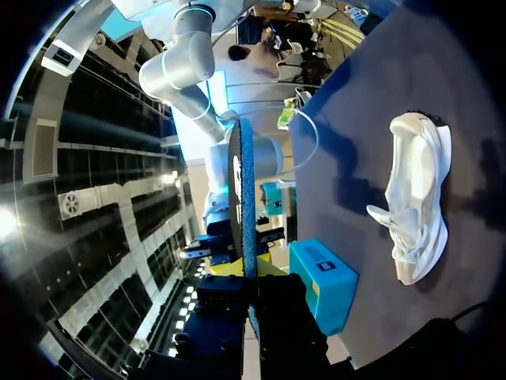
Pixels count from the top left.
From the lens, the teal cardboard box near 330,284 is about 38.9 cm away.
